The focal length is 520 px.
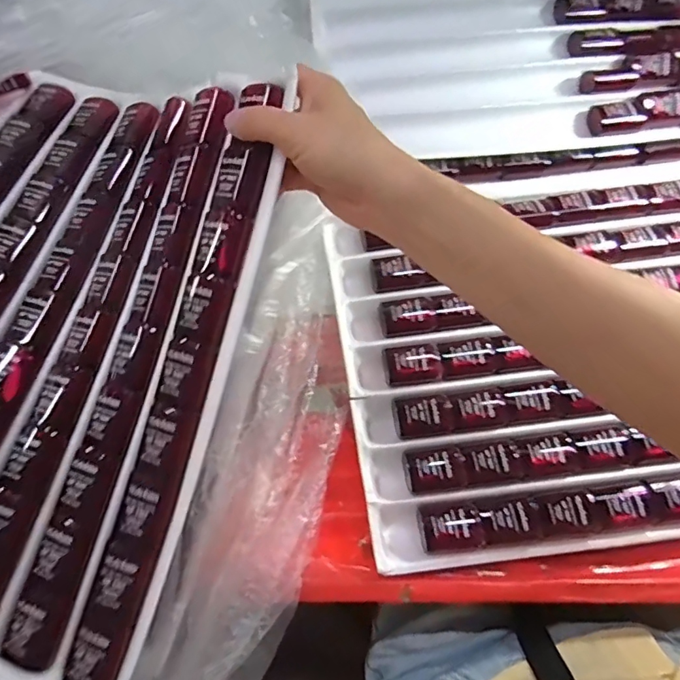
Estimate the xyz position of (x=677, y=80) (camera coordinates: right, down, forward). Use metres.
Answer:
(0.319, -0.249, 0.516)

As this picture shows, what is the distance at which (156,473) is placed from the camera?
0.976 ft

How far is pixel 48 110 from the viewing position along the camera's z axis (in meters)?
0.383

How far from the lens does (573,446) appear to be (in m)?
0.421

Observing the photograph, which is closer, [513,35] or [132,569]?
[132,569]

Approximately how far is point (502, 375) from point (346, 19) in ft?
1.267

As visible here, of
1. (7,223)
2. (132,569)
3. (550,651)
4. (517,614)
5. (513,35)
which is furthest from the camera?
(513,35)

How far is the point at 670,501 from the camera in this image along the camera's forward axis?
0.409 metres

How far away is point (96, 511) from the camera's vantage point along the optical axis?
29.8 cm

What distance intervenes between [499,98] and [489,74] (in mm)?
26

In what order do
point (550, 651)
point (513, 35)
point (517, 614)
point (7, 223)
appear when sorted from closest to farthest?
1. point (7, 223)
2. point (550, 651)
3. point (517, 614)
4. point (513, 35)

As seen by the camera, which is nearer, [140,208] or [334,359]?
[140,208]

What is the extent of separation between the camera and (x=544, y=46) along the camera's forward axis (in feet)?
1.763

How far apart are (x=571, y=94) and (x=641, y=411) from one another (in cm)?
38.3

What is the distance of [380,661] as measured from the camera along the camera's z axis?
46.8 centimetres

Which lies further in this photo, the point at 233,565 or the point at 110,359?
the point at 233,565

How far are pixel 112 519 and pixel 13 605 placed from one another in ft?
0.240

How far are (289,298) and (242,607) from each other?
0.234 meters

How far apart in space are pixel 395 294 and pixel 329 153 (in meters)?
0.182

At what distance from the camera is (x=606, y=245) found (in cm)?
47.6

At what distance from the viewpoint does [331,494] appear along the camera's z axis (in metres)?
0.417

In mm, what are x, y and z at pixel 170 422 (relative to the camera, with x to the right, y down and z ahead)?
(-99, 48, 297)

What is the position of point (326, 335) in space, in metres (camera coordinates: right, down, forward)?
(-0.013, -0.004, 0.456)
